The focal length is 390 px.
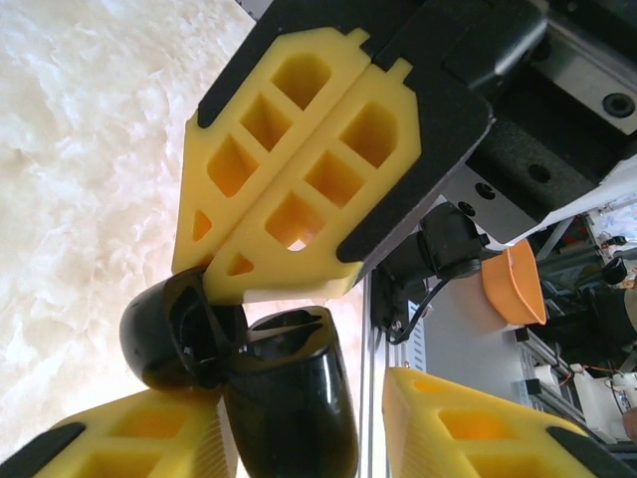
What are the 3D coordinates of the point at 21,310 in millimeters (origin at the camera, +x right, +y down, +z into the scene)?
(-169, 40, 226)

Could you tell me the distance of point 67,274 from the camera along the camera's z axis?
25.0 centimetres

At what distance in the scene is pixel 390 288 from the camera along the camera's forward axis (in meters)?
0.518

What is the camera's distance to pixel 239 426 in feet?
0.231

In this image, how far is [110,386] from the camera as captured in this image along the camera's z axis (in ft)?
0.803

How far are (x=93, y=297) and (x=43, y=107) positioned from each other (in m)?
0.144

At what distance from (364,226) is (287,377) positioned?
31 mm

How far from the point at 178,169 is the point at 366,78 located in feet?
0.988

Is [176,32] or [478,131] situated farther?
[176,32]

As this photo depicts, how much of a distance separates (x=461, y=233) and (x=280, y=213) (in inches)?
15.65

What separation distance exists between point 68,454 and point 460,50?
0.094m

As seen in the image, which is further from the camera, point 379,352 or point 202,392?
point 379,352

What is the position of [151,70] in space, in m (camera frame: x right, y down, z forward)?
(-0.151, -0.163, 0.368)

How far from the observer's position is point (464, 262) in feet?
1.456

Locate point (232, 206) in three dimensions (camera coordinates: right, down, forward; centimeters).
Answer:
(-1.7, -0.8, 8.4)

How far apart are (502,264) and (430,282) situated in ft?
0.818

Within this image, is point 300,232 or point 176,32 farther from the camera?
point 176,32

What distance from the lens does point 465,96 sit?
7.2 cm

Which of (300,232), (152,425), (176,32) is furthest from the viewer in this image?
(176,32)

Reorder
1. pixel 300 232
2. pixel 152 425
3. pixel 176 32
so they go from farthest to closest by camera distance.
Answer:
pixel 176 32 → pixel 300 232 → pixel 152 425

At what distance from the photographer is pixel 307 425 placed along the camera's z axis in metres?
0.067

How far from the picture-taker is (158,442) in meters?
0.060

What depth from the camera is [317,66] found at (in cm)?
8.2
